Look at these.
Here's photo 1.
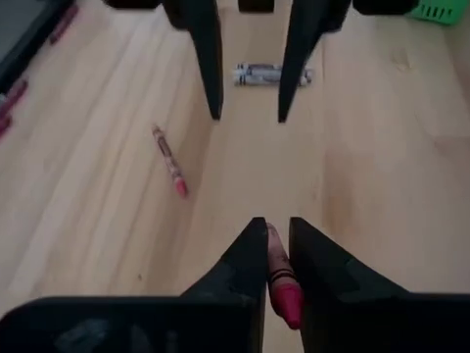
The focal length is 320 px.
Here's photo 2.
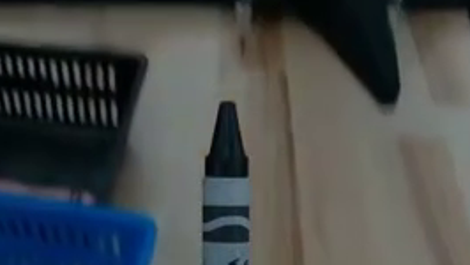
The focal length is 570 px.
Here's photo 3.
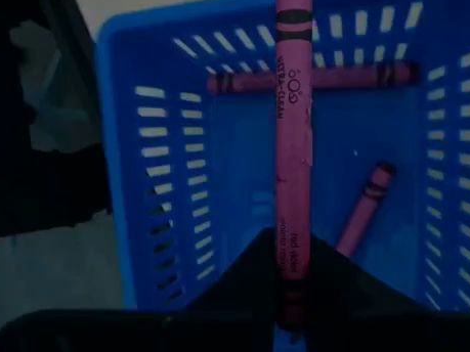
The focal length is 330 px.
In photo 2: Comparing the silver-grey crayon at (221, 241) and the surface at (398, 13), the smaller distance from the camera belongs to the silver-grey crayon at (221, 241).
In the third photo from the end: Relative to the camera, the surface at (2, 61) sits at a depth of 42.1 cm.
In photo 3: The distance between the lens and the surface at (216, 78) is 13.8 cm.
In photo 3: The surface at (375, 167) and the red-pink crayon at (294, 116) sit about 7.3 cm from each other.
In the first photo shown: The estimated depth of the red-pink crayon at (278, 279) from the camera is 8.1 cm.
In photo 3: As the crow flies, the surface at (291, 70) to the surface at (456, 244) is 7.9 cm.
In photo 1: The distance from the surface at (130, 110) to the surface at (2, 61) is 20.8 cm.
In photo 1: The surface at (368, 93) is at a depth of 31.6 cm.
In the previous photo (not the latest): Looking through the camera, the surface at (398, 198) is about 33.3 cm away.
